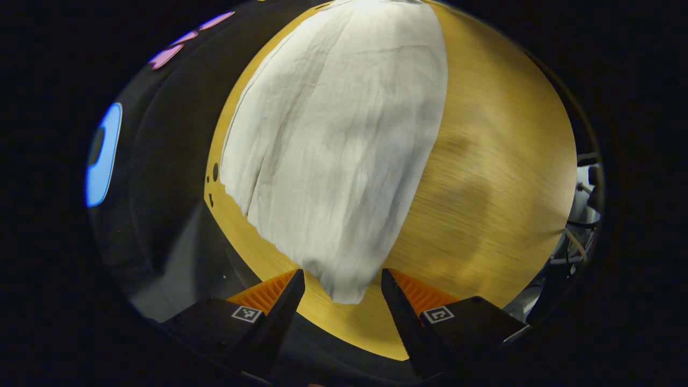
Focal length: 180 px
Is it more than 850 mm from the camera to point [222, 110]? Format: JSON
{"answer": false}
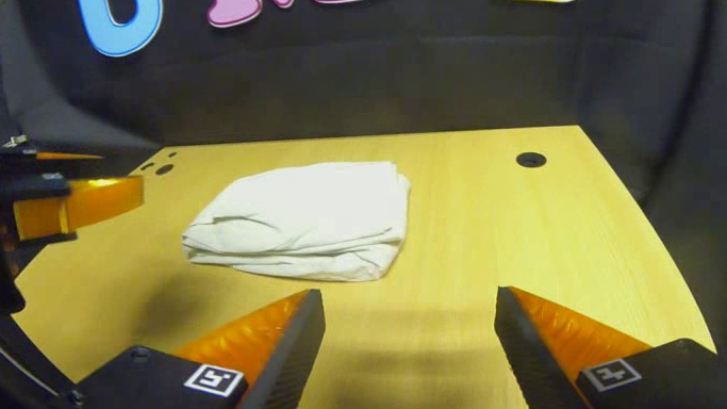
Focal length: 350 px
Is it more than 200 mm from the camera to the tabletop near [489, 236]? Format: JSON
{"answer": true}
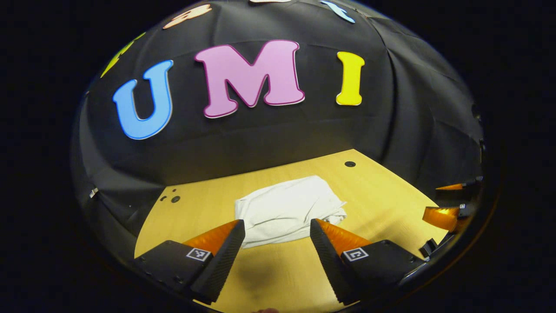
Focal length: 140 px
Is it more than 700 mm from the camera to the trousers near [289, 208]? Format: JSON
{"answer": false}
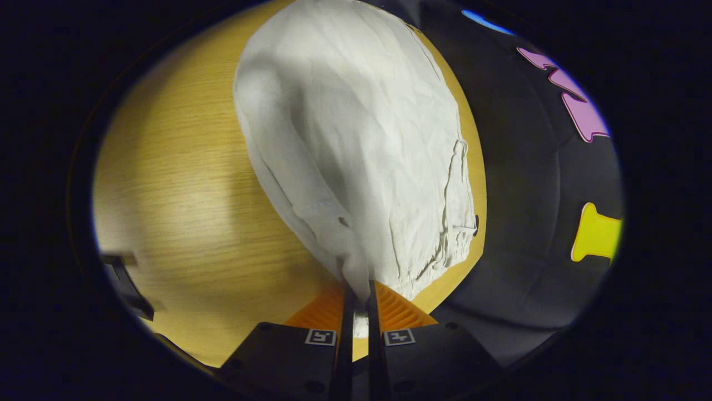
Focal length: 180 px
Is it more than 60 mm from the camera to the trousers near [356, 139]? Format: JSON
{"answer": true}
